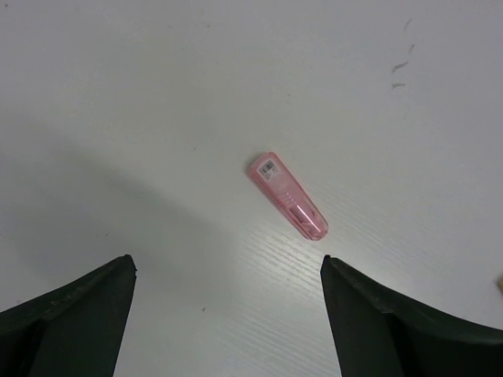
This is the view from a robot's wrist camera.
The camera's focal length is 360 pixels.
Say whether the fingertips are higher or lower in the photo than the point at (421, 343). higher
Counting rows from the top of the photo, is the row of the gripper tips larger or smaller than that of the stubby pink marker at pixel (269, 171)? larger
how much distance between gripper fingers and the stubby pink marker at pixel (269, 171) ~6.2in
